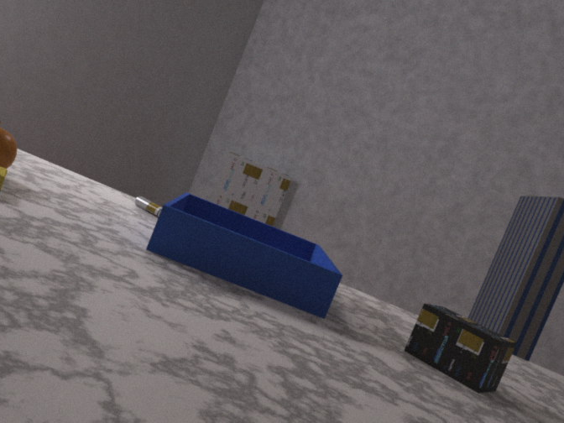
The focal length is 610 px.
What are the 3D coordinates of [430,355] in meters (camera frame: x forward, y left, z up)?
(0.824, -0.201, -0.195)

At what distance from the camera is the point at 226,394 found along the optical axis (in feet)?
1.48

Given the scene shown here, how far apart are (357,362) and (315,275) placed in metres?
0.17

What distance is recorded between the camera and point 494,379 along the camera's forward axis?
80.6cm

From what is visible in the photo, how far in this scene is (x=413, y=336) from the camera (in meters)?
0.84

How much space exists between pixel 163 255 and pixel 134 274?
147mm

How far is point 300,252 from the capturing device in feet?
3.69

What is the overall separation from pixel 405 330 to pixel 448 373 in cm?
21.0

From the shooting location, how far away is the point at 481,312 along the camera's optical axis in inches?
85.39

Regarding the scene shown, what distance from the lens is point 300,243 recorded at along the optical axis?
112.2 centimetres

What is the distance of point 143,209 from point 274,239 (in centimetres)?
25.7

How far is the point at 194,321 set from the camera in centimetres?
59.8

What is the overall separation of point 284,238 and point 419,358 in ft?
1.22

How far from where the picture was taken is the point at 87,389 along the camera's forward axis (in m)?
0.37

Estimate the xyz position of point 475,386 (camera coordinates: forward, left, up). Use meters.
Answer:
(0.780, -0.247, -0.224)

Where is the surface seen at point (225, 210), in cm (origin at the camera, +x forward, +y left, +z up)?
(110.9, 10.3, 0.2)

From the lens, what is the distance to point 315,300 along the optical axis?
33.16 inches
